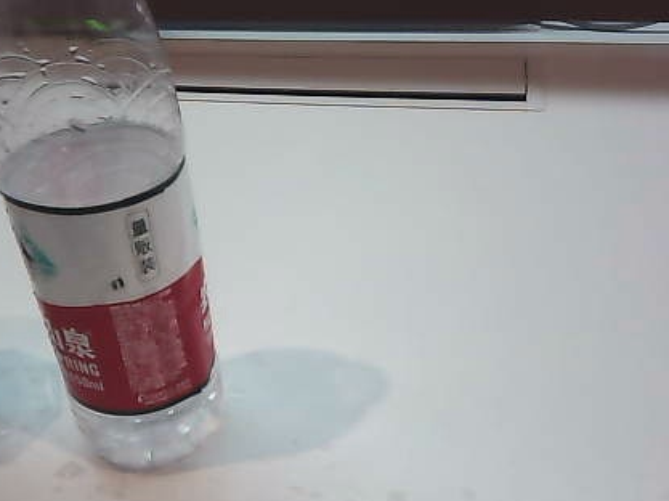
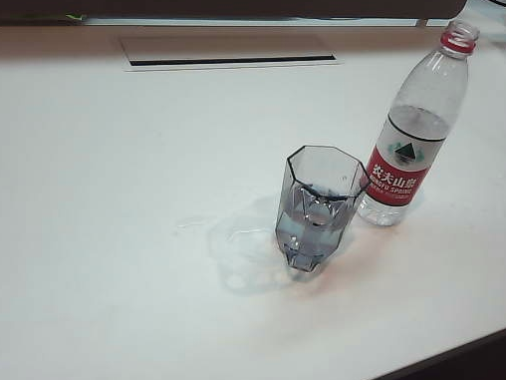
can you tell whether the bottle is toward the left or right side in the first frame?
left
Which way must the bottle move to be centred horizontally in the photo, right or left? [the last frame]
left
